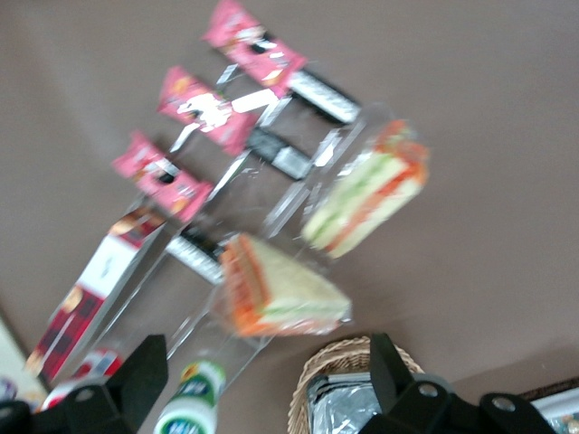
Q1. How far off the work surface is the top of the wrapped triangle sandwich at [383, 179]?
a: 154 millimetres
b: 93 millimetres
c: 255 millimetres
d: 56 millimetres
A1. c

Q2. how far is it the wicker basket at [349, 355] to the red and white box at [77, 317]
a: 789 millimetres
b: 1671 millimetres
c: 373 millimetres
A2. c

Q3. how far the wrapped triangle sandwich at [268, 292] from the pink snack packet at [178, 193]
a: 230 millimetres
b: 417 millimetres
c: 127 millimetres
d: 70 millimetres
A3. a

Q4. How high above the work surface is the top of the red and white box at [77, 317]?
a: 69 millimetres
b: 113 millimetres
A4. b

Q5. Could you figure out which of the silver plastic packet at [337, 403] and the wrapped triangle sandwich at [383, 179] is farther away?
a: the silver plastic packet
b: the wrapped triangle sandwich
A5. a

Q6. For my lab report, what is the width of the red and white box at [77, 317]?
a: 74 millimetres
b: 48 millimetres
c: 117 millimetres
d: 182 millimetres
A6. b

